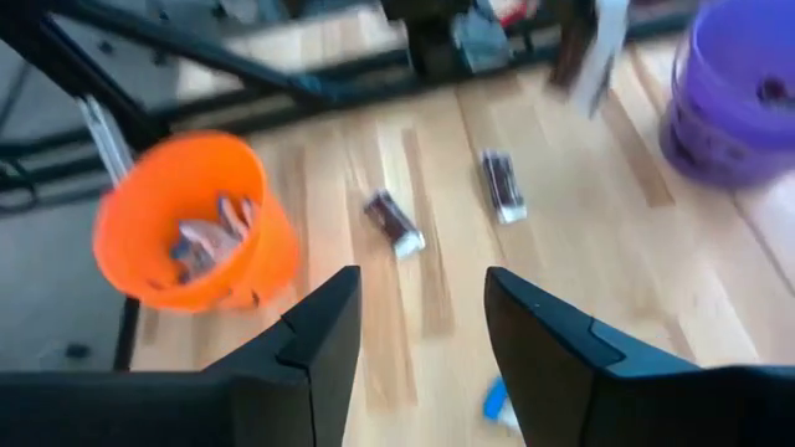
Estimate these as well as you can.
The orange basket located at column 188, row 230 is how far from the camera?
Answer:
371 mm
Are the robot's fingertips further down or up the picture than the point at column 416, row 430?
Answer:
up
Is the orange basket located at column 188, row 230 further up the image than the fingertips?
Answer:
yes
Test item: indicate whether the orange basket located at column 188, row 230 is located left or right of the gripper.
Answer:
left
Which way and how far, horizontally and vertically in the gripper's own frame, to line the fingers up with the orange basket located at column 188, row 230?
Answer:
left: 202 mm and down: 83 mm
